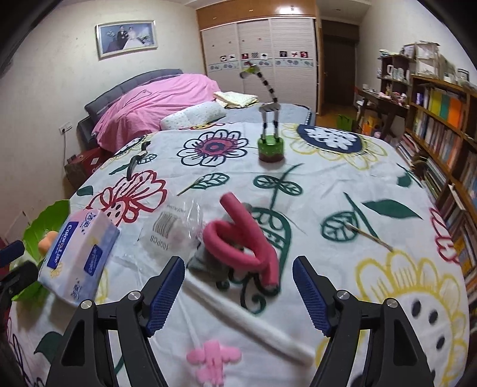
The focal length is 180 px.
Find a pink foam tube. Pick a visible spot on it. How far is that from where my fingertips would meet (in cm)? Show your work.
Where the fingertips would meet: at (241, 260), depth ≈ 12.9 cm
Pink foam tube: at (246, 233), depth ≈ 15.3 cm
Forward = object depth - fingertip depth = 15.3 - 12.9 = 2.4 cm
Right of the fingertips ≈ 0.4 cm
Down from the fingertips ≈ -1.7 cm
Straight-line distance = sqrt(forward^2 + right^2 + down^2) = sqrt(2.4^2 + 0.4^2 + (-1.7)^2) = 3.0 cm
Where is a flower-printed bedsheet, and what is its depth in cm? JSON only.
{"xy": [335, 178], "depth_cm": 25.0}
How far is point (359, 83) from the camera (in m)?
2.860
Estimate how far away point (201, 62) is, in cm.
287.1
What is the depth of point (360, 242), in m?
0.169
